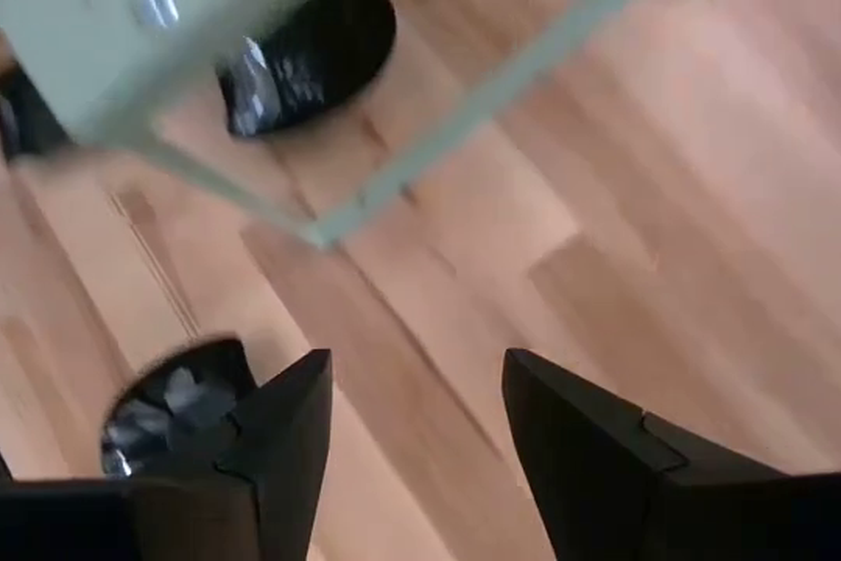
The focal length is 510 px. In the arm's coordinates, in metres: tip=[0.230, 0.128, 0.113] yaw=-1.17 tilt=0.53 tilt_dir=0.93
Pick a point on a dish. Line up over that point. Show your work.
Dish: pixel (173, 409)
Spot straight below the gripper: (480, 347)
Gap right in the picture ~ -0.135 m
Gap up in the picture ~ -0.030 m
Picture right, in the arm's axes = (cos(yaw), sin(yaw)) = (cos(-1.17), sin(-1.17)) = (0.390, -0.921)
Picture up, in the arm's axes = (-sin(yaw), cos(yaw)) = (0.921, 0.390)
Move = gap right * picture right + gap up * picture up = -0.135 * (0.390, -0.921) + (-0.030) * (0.921, 0.390) = (-0.080, 0.113) m
Goal = tip + move = (0.230, 0.128) + (-0.080, 0.113) = (0.150, 0.241) m
Length of the move = sqrt((-0.080)**2 + 0.113**2) = 0.138 m
Already lined up (within 0.02 m)? 0.138 >= 0.02, so no
